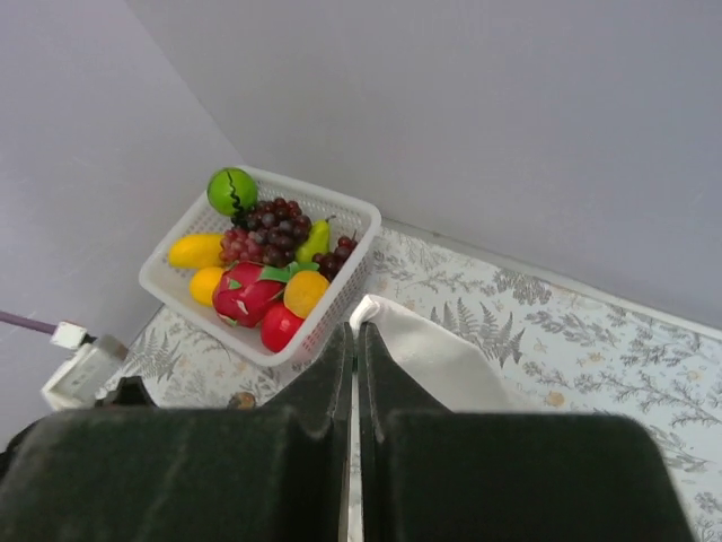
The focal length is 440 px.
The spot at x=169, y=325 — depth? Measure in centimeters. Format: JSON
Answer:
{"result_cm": 77.4}
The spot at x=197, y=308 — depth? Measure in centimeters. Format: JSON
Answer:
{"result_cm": 69.1}
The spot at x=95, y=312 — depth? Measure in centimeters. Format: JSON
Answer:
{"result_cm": 76.9}
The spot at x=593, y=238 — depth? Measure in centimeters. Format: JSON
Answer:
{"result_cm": 51.4}
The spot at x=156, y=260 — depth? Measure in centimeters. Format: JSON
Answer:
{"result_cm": 71.6}
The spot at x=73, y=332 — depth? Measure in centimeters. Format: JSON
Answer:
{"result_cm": 33.9}
